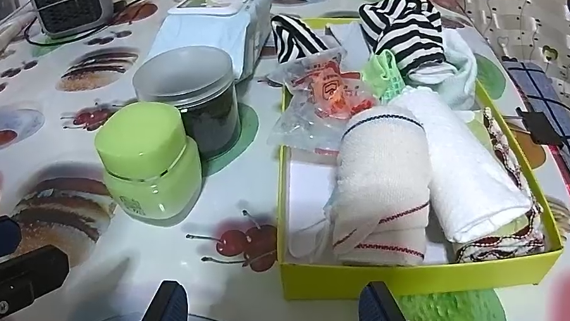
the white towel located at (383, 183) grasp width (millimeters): 43
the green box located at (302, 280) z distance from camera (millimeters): 180
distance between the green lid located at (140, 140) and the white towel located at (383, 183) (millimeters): 125
